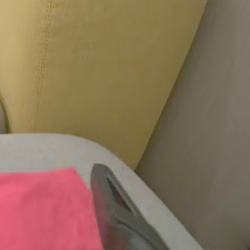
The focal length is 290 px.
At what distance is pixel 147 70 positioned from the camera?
0.54 metres

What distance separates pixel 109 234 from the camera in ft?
0.28

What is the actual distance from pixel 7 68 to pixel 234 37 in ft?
1.26

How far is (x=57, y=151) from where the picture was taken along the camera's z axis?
381 mm

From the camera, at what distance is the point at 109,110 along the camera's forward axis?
55.1 cm

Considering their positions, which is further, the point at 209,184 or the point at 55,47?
the point at 209,184

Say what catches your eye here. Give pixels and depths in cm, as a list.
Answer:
- yellow backrest [75,23]: 43.2 cm

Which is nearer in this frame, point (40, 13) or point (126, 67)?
point (40, 13)

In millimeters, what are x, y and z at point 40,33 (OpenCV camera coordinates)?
(-125, -141, 435)

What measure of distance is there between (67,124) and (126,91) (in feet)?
0.39

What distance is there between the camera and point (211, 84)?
0.58 meters

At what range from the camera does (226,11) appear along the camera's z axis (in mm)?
555

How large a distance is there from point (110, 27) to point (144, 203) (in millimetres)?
267

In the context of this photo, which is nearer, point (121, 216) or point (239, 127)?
point (121, 216)

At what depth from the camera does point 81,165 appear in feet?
1.20

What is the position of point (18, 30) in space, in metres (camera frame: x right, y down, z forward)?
(-0.173, -0.162, 0.472)

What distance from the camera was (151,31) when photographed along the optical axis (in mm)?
501

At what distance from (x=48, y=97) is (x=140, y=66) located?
0.16 m
